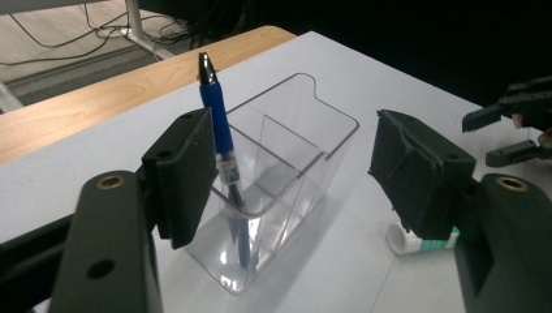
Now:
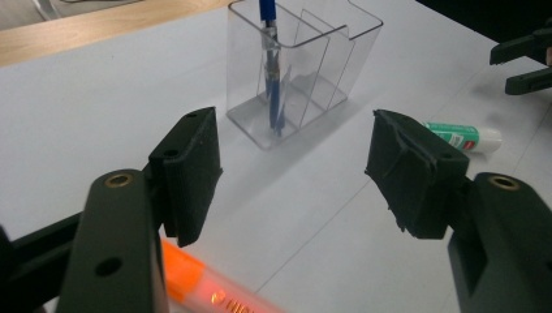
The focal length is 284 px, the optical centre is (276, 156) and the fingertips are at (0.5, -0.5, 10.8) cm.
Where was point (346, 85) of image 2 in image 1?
[326, 178]
